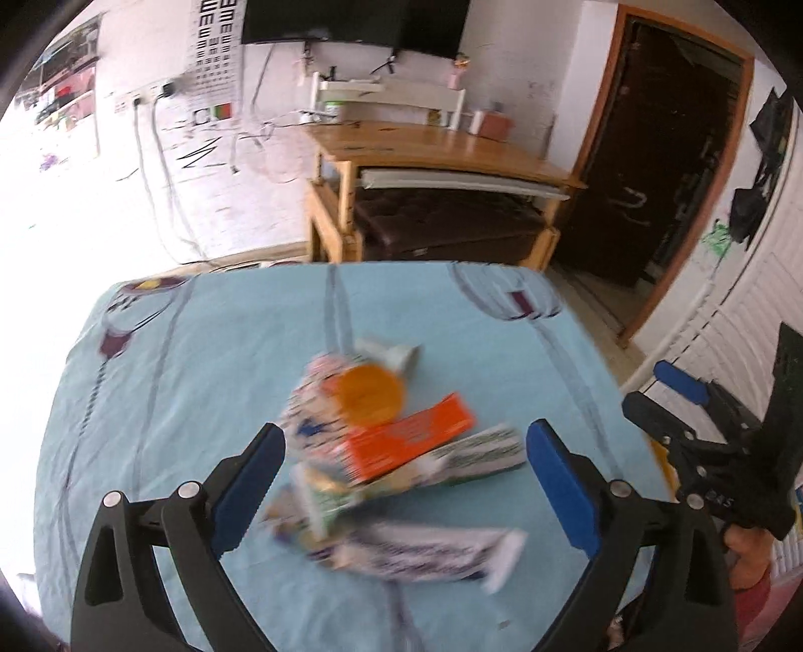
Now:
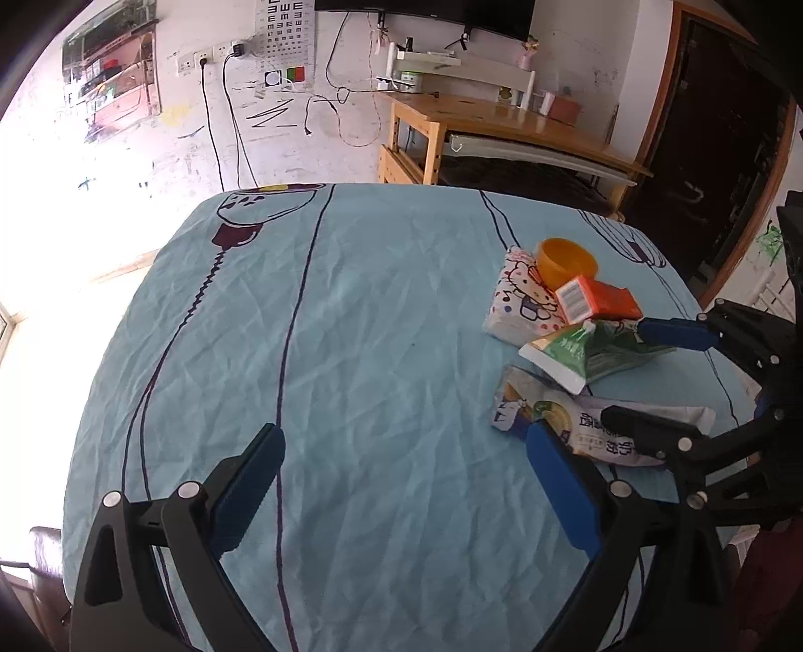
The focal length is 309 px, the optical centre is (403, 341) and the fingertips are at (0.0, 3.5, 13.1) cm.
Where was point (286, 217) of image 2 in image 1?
[150, 324]
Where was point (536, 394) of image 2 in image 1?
[298, 515]
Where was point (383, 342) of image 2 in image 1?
[197, 459]
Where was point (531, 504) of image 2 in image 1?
[297, 602]
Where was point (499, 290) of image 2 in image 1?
[284, 413]
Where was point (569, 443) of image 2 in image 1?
[331, 558]
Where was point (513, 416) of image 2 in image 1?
[272, 530]
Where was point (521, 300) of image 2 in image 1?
[301, 423]
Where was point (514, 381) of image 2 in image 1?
[278, 503]
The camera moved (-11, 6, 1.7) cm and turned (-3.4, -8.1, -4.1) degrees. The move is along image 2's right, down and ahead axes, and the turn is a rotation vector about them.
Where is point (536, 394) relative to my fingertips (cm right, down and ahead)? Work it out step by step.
Match in image 1: (298, 515)
Lens distortion: too large to triangulate
Depth by eye ≈ 14.1 cm
Right of the camera ≈ 6.6 cm
Down from the camera ≈ 2.6 cm
Offset = (right, down, depth) - fingertips = (6.6, 2.6, 14.1) - (0.0, 3.5, 13.1) = (6.6, -0.9, 1.0) cm
Between the fingers? no
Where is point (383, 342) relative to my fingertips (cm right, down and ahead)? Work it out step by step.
Match in image 1: (197, 459)
Lens distortion: too large to triangulate
Depth by eye ≈ 17.0 cm
Right of the camera = (x - centre x) · depth / focal length = (383 - 403) · 17.0 / 309 = -1.1 cm
Down from the camera = (y - centre y) · depth / focal length = (342 - 341) · 17.0 / 309 = 0.1 cm
Offset = (right, down, depth) - fingertips = (-1.1, 0.1, 17.0) - (0.0, 3.5, 13.1) = (-1.1, -3.4, 3.9) cm
Between the fingers? no
